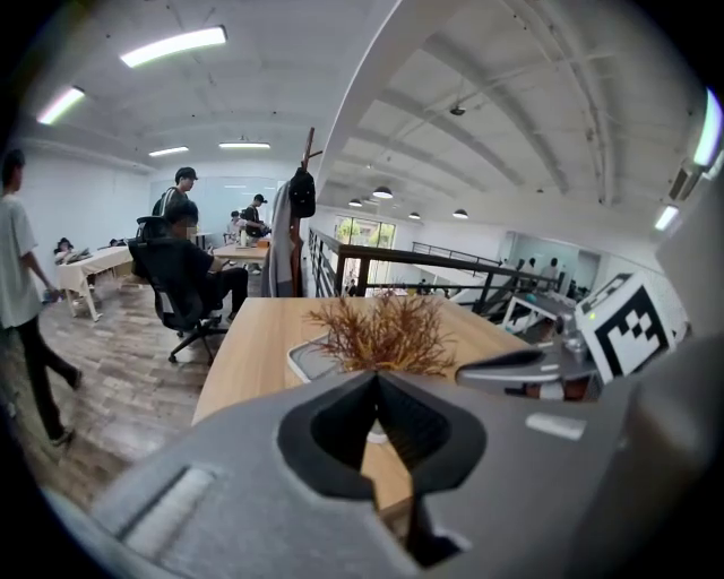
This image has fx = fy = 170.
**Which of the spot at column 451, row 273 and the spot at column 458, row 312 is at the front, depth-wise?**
The spot at column 458, row 312

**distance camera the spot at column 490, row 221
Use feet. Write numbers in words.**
Seventeen feet

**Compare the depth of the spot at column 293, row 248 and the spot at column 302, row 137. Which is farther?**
The spot at column 302, row 137

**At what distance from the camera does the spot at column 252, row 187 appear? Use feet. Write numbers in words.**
Thirteen feet

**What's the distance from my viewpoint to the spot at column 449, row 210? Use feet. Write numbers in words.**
Twenty feet

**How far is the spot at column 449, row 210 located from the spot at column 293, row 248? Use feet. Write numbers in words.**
Twenty-three feet

